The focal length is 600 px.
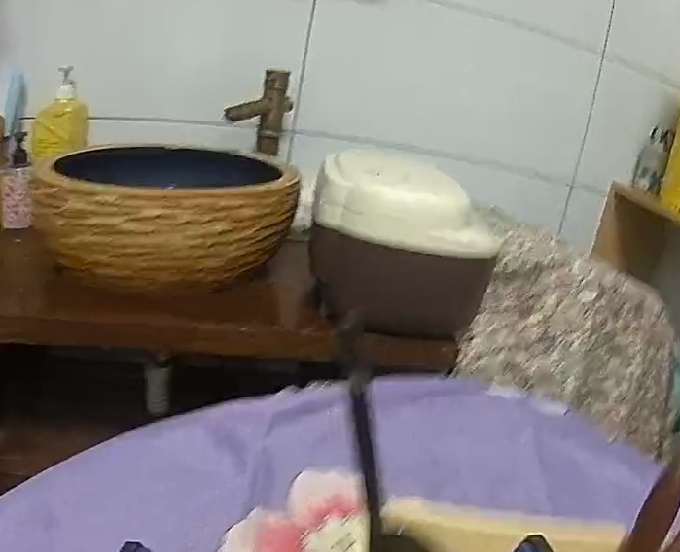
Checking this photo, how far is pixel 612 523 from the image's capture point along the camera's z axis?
43.0 cm

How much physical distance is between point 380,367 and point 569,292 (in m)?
0.28

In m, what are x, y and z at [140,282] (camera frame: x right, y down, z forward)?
(-0.243, 0.002, 0.706)

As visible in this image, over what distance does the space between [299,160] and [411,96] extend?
24.5cm

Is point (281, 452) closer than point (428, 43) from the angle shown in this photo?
Yes

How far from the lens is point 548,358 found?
752 millimetres

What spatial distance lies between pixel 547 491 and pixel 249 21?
89.8 centimetres

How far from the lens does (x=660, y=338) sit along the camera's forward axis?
2.673 ft

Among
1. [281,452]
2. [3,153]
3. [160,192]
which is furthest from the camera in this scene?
[3,153]

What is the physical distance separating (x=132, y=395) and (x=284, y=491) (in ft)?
2.11

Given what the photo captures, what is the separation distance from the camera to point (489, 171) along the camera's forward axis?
117.1 cm

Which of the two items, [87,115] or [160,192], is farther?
[87,115]

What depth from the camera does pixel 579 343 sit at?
74.9cm

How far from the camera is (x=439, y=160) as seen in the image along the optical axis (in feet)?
3.77

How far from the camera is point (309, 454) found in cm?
45.9

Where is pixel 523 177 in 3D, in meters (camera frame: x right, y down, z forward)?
(0.376, -0.214, 1.188)

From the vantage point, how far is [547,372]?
751 mm

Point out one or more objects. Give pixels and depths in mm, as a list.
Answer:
- round table [100, 536]: 342 mm
- rice cooker [402, 245]: 656 mm
- woven basin [163, 216]: 662 mm
- black-handled spoon [368, 478]: 194 mm
